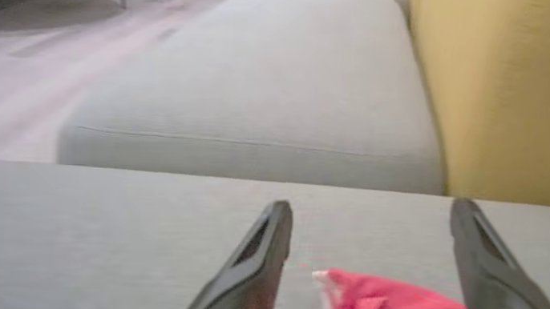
How far is pixel (438, 40) from where the picture was taken? Use centimeters. 80
Let me know the depth of pixel (26, 109). Use centimeters. 143
Give me the range from the camera to pixel (268, 4). Use centimeters. 112
pixel (21, 28) vs pixel (413, 71), which is further away pixel (21, 28)
